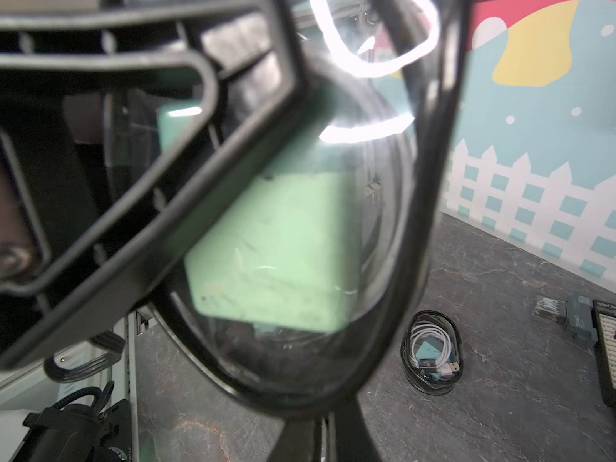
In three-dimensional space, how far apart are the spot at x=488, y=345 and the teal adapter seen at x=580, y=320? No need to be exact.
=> About 5 in, straight-line.
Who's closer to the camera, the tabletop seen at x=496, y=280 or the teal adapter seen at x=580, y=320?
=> Looks like the teal adapter.
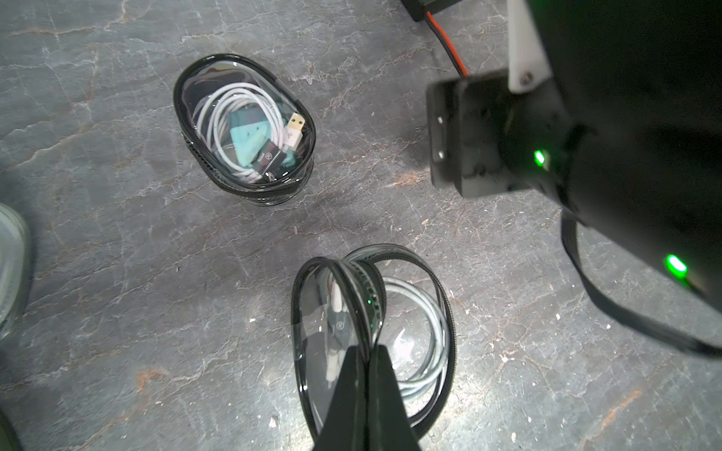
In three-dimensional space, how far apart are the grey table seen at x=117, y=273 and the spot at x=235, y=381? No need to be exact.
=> About 4 in, straight-line.
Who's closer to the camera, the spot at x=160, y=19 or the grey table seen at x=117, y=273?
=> Looks like the grey table seen at x=117, y=273.
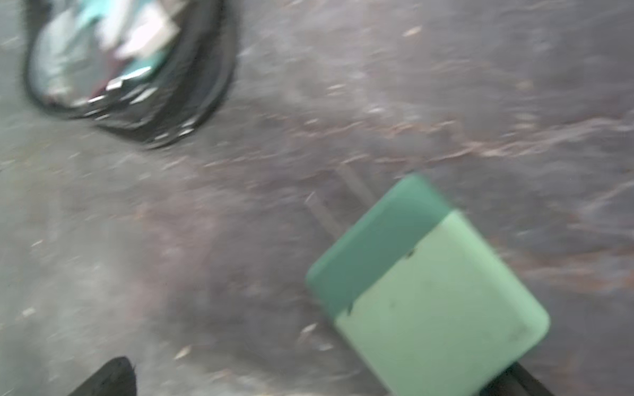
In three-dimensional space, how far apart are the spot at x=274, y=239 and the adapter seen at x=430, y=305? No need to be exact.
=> About 2 in, straight-line.
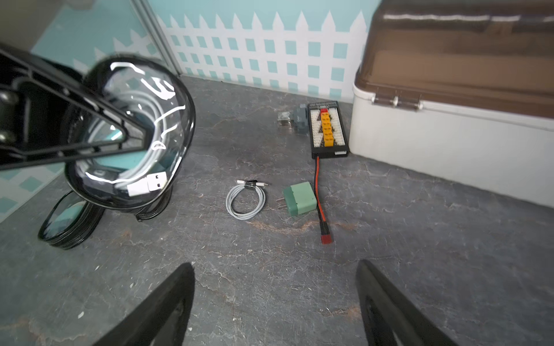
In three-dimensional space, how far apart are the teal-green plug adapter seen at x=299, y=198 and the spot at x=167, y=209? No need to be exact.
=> About 10 in, straight-line.
